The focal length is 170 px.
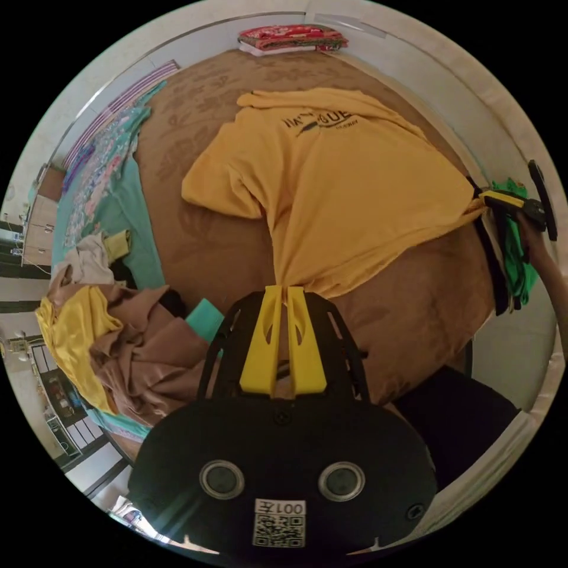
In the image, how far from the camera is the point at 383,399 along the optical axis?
0.286 metres

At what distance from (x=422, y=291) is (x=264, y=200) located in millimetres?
390

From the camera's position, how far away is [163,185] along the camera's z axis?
0.352 meters

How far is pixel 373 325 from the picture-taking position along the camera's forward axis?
12.27 inches

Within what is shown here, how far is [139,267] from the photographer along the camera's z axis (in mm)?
345

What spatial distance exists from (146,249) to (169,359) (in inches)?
12.79

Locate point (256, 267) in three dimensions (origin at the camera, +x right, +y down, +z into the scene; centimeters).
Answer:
(-6.1, -4.6, 33.4)

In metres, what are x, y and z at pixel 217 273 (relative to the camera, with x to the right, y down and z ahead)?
(-0.146, -0.034, 0.337)

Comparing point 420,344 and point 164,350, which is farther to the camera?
point 420,344

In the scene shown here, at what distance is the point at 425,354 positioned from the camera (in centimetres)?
28.8

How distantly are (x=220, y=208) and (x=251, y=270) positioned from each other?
151mm

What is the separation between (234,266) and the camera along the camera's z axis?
33.6 cm

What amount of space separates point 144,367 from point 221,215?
0.334m

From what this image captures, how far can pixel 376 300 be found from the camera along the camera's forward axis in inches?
12.43

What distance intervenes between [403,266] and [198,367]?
43.4cm

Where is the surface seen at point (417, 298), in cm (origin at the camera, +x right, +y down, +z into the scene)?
(29.2, 1.9, 30.5)

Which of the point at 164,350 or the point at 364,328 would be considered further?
the point at 364,328

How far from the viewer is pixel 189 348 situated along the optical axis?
22.4 centimetres

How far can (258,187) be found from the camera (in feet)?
0.936

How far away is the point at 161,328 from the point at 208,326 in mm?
84
